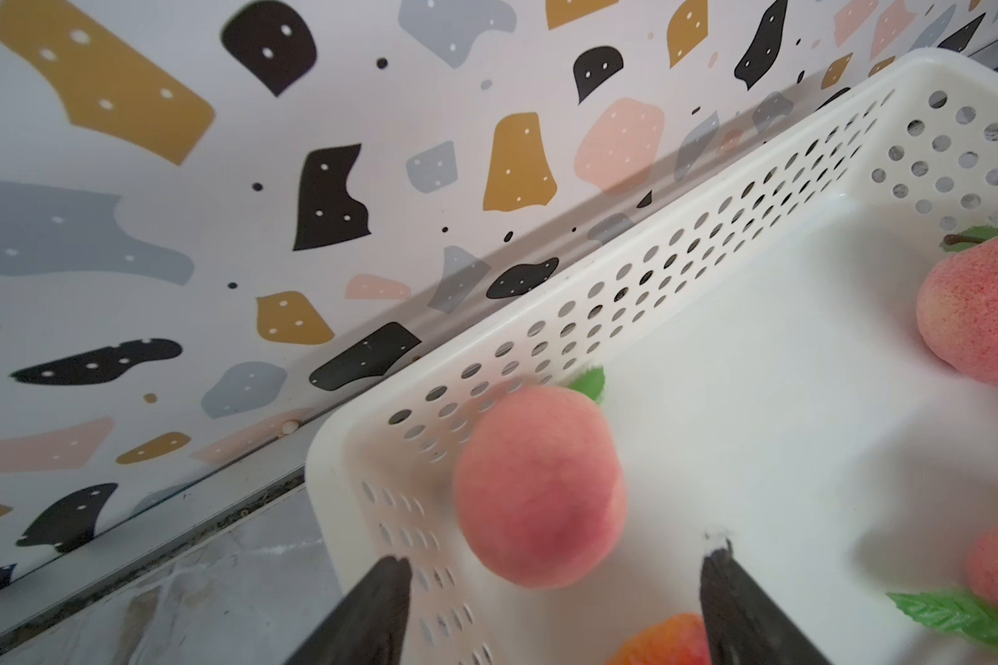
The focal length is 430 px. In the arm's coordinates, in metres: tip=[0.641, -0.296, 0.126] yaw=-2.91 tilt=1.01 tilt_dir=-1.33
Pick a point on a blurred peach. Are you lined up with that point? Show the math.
Blurred peach: at (541, 484)
Going straight down, the gripper lands at: (560, 584)
Gap right in the picture ≈ -0.006 m
Gap up in the picture ≈ 0.027 m
Picture right, in the arm's axes = (cos(yaw), sin(yaw)) = (cos(-2.91), sin(-2.91)) = (-0.973, -0.230)
Picture up, in the arm's axes = (-sin(yaw), cos(yaw)) = (0.230, -0.973)
Move = gap right · picture right + gap up · picture up = -0.006 · (-0.973, -0.230) + 0.027 · (0.230, -0.973) = (0.012, -0.025) m
Goal = tip + move = (0.641, -0.296) + (0.012, -0.025) = (0.653, -0.321) m
Length of the move = √(0.012² + (-0.025)²) = 0.028 m
Lined up (within 0.02 m)? 0.028 ≥ 0.02, so no
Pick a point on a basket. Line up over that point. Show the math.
Basket: at (680, 248)
Going straight down, the gripper lands at: (560, 584)
Gap right in the picture ≈ 0.056 m
Gap up in the picture ≈ 0.127 m
Picture right, in the arm's axes = (cos(yaw), sin(yaw)) = (cos(-2.91), sin(-2.91)) = (-0.973, -0.230)
Picture up, in the arm's axes = (-sin(yaw), cos(yaw)) = (0.230, -0.973)
Move = gap right · picture right + gap up · picture up = 0.056 · (-0.973, -0.230) + 0.127 · (0.230, -0.973) = (-0.025, -0.136) m
Goal = tip + move = (0.641, -0.296) + (-0.025, -0.136) = (0.616, -0.432) m
Length of the move = √((-0.025)² + (-0.136)²) = 0.138 m
Lined up before the move (within 0.02 m)? 0.138 ≥ 0.02, so no
